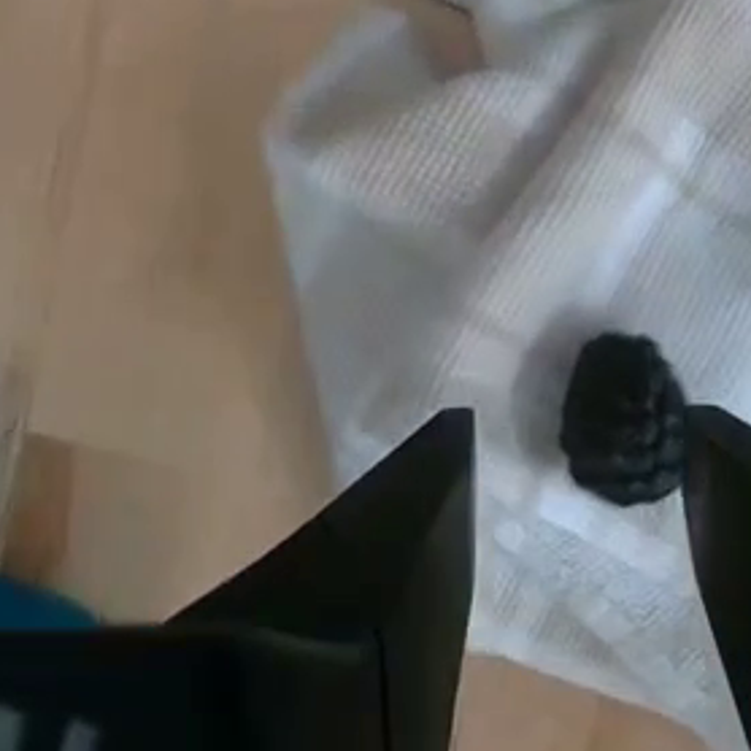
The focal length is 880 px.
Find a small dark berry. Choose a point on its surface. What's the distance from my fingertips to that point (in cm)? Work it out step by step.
Where the fingertips would meet: at (591, 440), depth ≈ 10.9 cm
Small dark berry: at (622, 414), depth ≈ 14.4 cm
Forward = object depth - fingertip depth = 14.4 - 10.9 = 3.5 cm
Right of the fingertips ≈ 0.8 cm
Down from the fingertips ≈ 0.2 cm
Total distance = √(forward² + right² + down²) = √(3.5² + 0.8² + 0.2²) = 3.6 cm
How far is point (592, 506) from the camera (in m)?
0.161
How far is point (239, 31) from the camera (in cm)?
17.6
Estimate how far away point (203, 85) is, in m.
0.178
